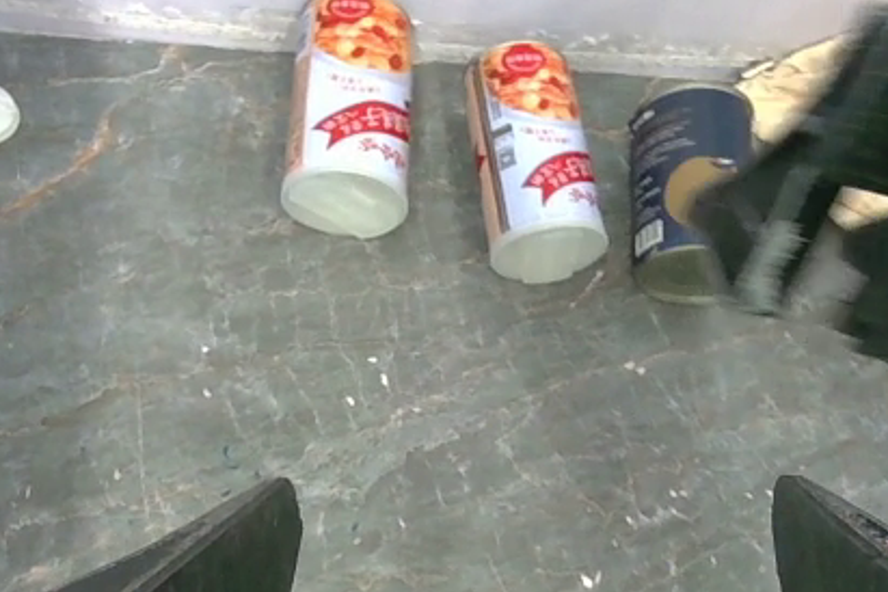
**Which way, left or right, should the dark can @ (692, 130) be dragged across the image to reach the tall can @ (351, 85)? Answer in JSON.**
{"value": "left"}

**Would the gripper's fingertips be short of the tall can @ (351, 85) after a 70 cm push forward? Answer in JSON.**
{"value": false}

